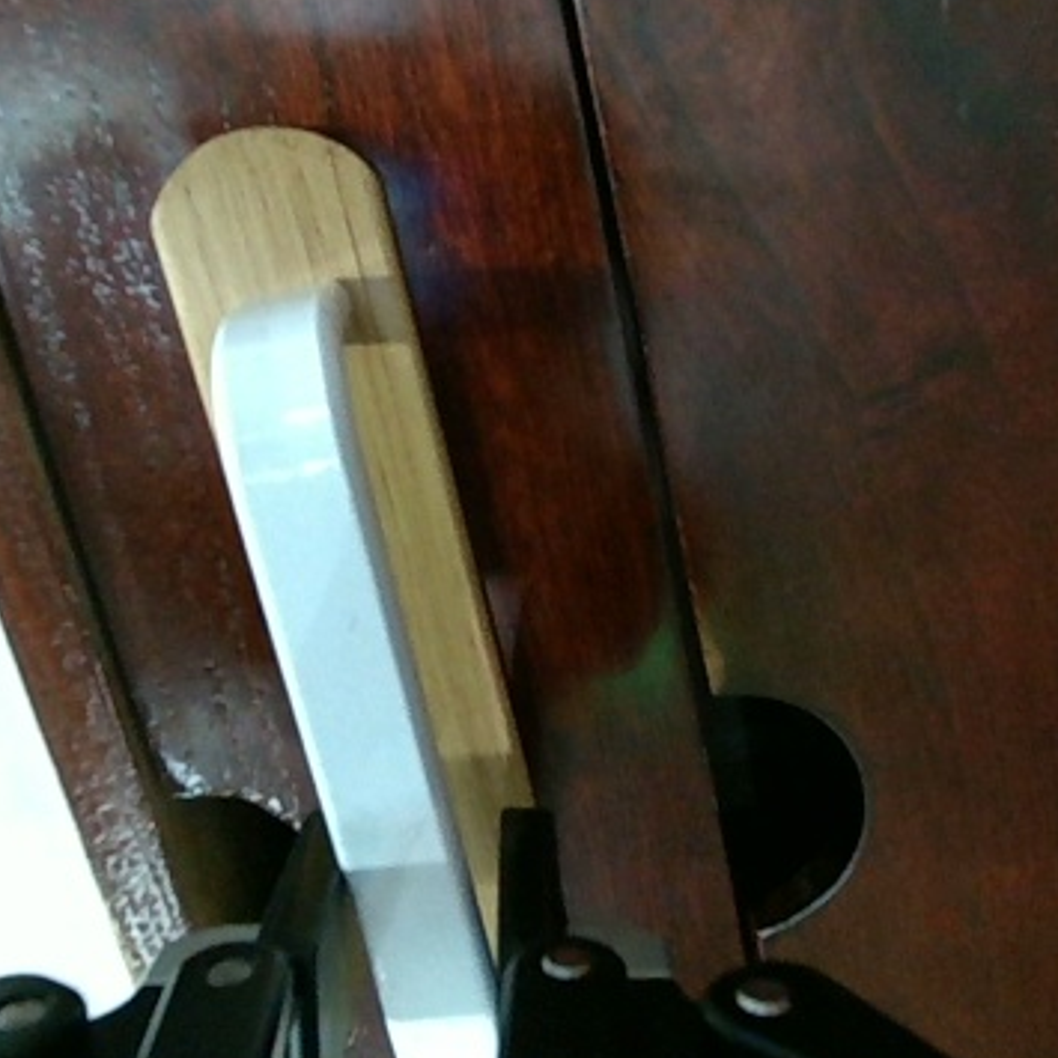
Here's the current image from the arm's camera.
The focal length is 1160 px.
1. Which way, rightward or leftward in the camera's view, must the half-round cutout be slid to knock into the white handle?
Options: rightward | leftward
leftward
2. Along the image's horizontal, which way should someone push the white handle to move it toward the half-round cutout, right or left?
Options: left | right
right
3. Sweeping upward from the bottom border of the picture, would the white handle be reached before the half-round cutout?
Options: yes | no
no
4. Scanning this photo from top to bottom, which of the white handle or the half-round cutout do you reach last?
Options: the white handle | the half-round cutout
the half-round cutout
